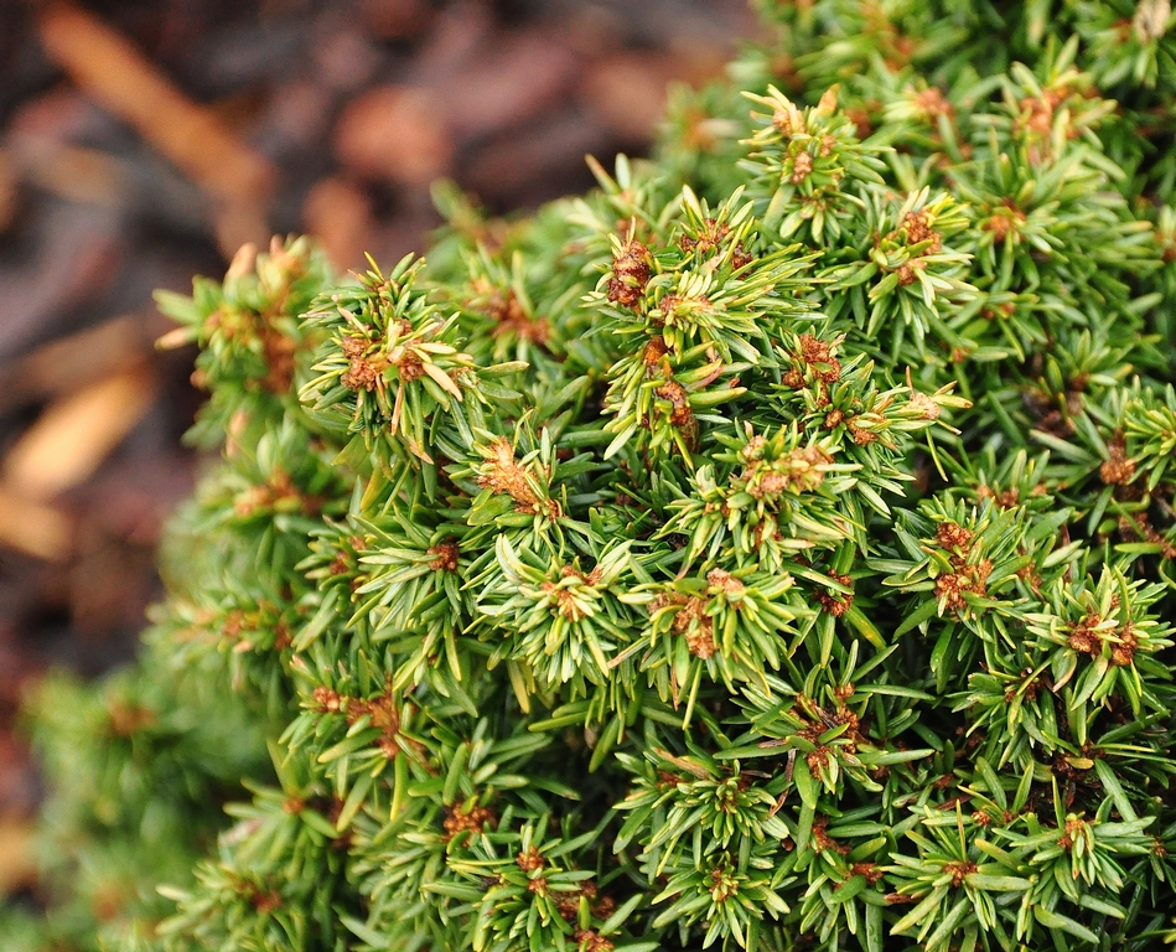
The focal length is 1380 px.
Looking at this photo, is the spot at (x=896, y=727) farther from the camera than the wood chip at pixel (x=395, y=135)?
No.
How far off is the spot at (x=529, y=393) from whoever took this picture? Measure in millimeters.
182 millimeters.
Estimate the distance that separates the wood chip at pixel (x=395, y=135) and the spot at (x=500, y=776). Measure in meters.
0.164 meters.
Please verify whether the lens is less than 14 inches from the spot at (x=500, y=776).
Yes.
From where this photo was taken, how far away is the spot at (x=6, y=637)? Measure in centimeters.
28.5 centimeters.
